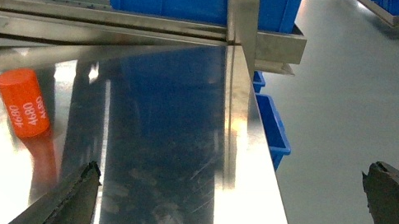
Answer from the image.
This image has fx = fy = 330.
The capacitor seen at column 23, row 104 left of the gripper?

Yes.

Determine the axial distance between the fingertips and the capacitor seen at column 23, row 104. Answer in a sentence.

To be level with the capacitor seen at column 23, row 104, the gripper must still advance 281 millimeters.

